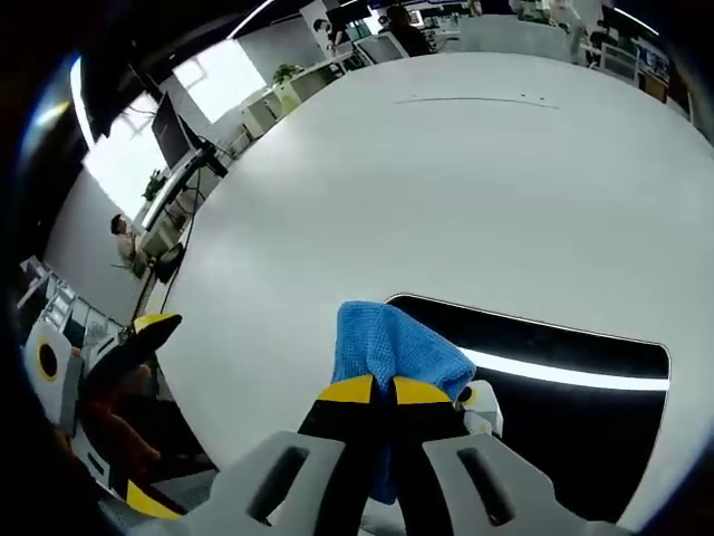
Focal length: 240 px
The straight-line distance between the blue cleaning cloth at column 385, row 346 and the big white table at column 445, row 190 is 154 mm.
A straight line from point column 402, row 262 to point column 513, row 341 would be 99 mm long.
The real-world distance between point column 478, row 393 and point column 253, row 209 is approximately 356 mm.
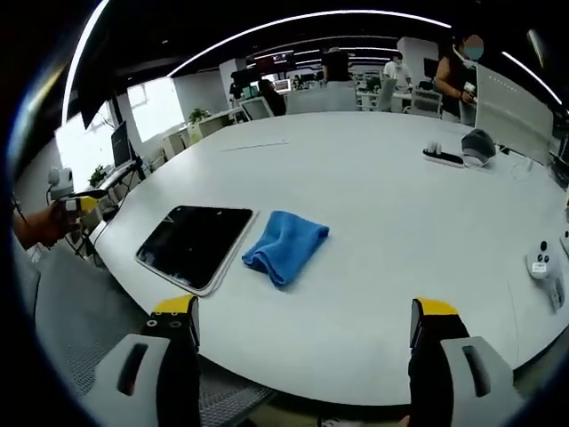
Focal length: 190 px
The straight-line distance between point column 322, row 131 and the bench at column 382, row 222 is 521 mm.
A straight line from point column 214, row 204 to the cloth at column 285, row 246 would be 210 mm long.
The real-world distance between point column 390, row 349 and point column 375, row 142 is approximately 524 mm.
